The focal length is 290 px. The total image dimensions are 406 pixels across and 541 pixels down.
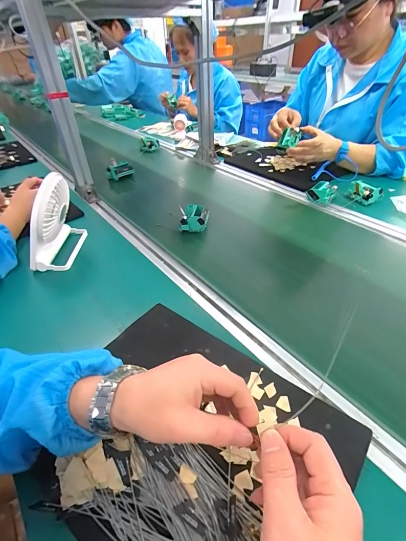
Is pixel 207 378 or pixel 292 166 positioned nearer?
pixel 207 378

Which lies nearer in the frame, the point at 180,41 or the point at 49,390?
the point at 49,390

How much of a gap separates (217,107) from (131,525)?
1653 mm

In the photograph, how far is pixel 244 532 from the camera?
243mm

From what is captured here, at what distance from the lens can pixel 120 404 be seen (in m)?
0.24

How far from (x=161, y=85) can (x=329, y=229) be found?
1663 millimetres

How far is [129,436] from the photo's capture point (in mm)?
294

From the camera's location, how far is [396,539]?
0.884ft

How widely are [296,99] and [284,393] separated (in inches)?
41.11

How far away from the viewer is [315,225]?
0.71 metres

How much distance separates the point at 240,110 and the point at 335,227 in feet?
3.86

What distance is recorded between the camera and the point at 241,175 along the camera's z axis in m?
0.92

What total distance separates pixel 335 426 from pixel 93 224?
2.061 ft

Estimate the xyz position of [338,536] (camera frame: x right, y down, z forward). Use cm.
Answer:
(8.0, 15.7, 17.1)

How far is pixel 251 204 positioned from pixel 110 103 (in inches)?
53.39

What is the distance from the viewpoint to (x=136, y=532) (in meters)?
0.25

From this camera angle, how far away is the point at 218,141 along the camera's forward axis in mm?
1155

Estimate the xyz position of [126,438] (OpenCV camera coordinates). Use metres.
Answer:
(-0.077, 0.170, 0.293)

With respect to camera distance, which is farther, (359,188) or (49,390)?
(359,188)

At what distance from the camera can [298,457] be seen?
0.24 m

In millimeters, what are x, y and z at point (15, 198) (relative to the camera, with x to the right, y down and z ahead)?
(-453, -174, 698)

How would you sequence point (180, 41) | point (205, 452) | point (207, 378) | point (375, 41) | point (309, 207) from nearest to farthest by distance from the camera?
1. point (207, 378)
2. point (205, 452)
3. point (309, 207)
4. point (375, 41)
5. point (180, 41)

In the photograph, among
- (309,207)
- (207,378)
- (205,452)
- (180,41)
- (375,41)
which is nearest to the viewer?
(207,378)
